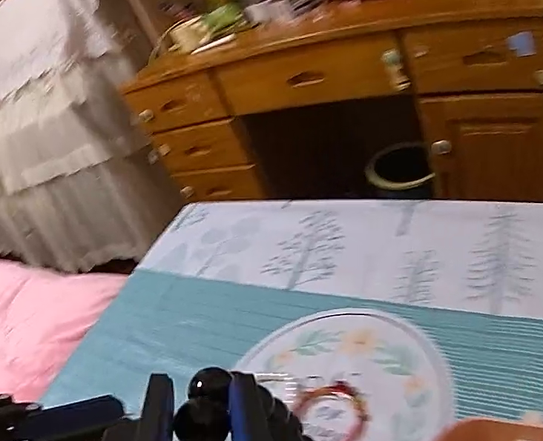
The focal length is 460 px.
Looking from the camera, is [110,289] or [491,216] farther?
[110,289]

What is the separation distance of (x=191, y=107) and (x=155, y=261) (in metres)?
0.731

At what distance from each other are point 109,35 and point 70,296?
0.895 metres

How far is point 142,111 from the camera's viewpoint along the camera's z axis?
129.1cm

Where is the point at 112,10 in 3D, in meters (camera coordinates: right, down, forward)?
(-0.487, -0.698, 1.303)

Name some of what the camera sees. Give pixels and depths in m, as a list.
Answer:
- beads (208, 426): 0.112 m

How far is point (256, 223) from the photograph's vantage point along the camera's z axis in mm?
573

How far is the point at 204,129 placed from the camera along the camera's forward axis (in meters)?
1.253

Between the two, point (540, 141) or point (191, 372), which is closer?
point (191, 372)

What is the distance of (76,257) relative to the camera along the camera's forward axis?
178.5 cm

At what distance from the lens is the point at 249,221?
1.906ft

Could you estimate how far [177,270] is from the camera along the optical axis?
0.555 meters

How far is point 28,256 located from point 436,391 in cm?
208.3

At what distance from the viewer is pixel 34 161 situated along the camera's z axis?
150.3cm

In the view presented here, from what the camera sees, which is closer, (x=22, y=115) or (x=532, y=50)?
(x=532, y=50)

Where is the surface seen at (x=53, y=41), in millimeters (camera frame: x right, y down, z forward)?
(-685, -611, 1286)

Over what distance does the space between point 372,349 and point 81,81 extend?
4.189ft

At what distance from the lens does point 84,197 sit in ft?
4.998
